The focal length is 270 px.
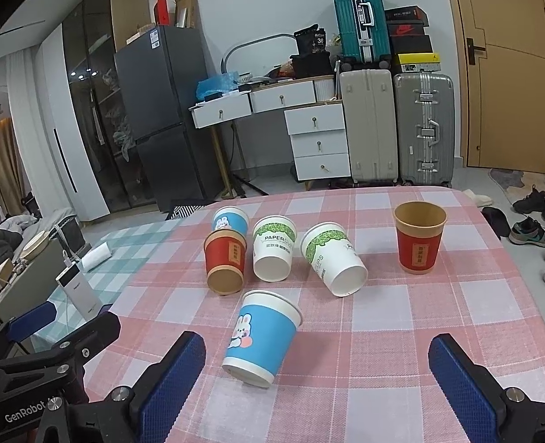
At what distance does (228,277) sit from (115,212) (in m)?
2.784

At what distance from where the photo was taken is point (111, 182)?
2.400 meters

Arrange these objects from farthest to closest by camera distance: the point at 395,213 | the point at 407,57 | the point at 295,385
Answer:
the point at 407,57
the point at 395,213
the point at 295,385

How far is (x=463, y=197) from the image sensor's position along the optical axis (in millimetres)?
500

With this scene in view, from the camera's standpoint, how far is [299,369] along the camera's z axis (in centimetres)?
26.1

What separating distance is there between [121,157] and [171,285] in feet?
7.423

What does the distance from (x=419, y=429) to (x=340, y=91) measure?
1651mm

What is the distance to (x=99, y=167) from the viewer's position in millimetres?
2327

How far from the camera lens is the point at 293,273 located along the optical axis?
0.409 meters

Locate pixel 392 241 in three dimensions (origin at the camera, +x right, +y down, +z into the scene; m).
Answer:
(0.198, 0.029, 0.420)

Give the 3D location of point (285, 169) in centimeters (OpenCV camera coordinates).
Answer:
(10.5, -44.2, 229.3)

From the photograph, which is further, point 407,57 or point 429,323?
point 407,57

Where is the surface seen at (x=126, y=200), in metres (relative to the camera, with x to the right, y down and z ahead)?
(-1.470, -0.250, 2.465)

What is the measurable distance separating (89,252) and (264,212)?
73.3 centimetres

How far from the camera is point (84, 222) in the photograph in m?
2.877

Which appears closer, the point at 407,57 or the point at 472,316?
the point at 472,316

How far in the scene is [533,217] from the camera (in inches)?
40.66

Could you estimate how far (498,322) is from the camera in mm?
224

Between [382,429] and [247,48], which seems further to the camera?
[247,48]

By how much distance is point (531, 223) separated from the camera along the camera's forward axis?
84.8 centimetres

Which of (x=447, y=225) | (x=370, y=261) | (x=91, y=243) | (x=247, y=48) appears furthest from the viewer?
(x=91, y=243)

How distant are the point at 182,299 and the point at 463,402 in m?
0.421

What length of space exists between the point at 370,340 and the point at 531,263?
3.808ft
